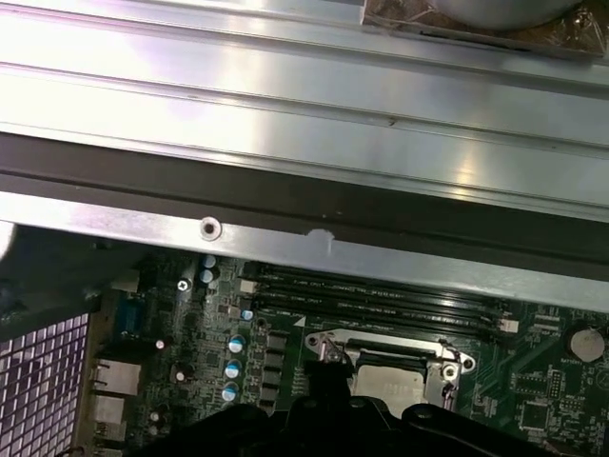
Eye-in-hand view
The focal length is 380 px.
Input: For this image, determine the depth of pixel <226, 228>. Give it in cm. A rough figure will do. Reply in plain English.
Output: The distance from the camera to pixel <226, 228> is 8 cm.
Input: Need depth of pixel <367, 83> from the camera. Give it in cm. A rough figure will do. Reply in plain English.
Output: The distance between the camera and pixel <367, 83> comes out to 26 cm.
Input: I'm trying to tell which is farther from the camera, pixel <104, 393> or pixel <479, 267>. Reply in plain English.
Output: Seen from the camera, of pixel <104, 393> and pixel <479, 267> the further one is pixel <104, 393>.
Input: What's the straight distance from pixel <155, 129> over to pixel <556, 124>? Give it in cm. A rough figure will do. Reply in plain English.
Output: As the crow flies, pixel <155, 129> to pixel <556, 124> is 27 cm.
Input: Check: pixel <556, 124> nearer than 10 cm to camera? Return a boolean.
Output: false
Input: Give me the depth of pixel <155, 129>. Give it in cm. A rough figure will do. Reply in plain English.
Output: The depth at pixel <155, 129> is 25 cm.
